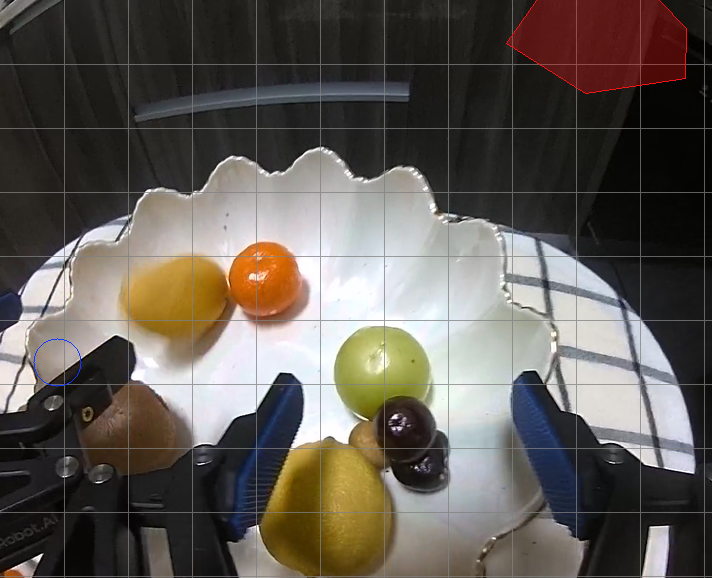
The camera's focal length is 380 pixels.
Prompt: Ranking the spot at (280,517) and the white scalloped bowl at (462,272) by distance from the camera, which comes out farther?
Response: Of the pair the spot at (280,517) and the white scalloped bowl at (462,272), the one farther out is the white scalloped bowl at (462,272).

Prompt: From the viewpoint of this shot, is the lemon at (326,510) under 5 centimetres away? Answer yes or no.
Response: No

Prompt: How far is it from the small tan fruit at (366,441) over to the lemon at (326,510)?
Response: The distance from the small tan fruit at (366,441) to the lemon at (326,510) is 4.8 centimetres.

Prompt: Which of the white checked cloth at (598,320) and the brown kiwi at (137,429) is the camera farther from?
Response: Between the white checked cloth at (598,320) and the brown kiwi at (137,429), the object deeper in the scene is the white checked cloth.

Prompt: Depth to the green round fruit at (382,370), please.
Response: The distance between the lens and the green round fruit at (382,370) is 16.8 centimetres.

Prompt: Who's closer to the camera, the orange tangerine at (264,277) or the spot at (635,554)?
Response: In the comparison between the orange tangerine at (264,277) and the spot at (635,554), the closer to the camera is the spot at (635,554).

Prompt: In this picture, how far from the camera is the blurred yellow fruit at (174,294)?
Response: The blurred yellow fruit at (174,294) sits 19.5 centimetres from the camera.

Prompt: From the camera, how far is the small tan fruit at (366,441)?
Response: In camera coordinates, the small tan fruit at (366,441) has a depth of 16.5 centimetres.

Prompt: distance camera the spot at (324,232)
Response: Judging by eye, the spot at (324,232) is 25.5 centimetres from the camera.

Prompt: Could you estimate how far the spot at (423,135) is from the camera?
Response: Relative to the camera, the spot at (423,135) sits at a depth of 67.2 centimetres.

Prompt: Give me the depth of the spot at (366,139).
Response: The camera sees the spot at (366,139) at a depth of 69.3 centimetres.

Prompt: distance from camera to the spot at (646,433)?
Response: The distance from the camera to the spot at (646,433) is 17.3 centimetres.

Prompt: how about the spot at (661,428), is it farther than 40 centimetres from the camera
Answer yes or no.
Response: No

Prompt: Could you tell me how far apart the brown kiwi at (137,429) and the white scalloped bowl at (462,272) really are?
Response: The white scalloped bowl at (462,272) lies at a distance from the brown kiwi at (137,429) of about 18.7 centimetres.

